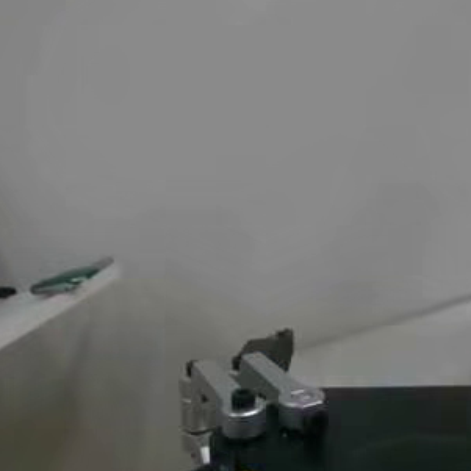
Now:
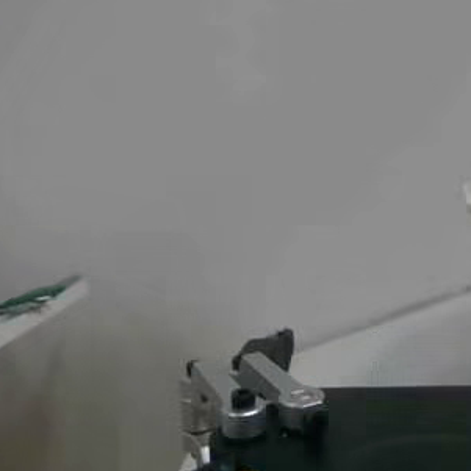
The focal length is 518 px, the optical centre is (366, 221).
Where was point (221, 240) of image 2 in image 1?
[252, 229]
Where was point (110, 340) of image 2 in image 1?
[138, 326]
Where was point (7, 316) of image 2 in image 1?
[42, 296]
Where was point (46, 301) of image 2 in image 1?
[80, 282]
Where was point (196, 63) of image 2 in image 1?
[234, 49]
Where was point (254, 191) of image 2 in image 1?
[287, 181]
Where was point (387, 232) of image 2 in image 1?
[421, 227]
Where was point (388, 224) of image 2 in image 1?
[423, 219]
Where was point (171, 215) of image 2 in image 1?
[203, 202]
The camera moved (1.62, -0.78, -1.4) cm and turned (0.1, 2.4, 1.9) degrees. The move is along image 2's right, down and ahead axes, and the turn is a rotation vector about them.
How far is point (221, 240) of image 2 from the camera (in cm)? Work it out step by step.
In image 1: (252, 229)
Lens distortion: small
With the camera's turn undone = (252, 229) rotated by (-0.1, -2.4, -1.9) degrees = (229, 234)
Disparity in x = 229 - 221 = 8 px, too small to triangulate
Depth ~ 72.0 cm
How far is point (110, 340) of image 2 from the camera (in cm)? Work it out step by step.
In image 1: (138, 326)
Lens distortion: small
With the camera's turn undone = (138, 326) rotated by (-0.1, -2.4, -1.9) degrees = (115, 337)
Disparity in x = 115 - 110 = 5 px, too small to triangulate
Depth ~ 75.8 cm
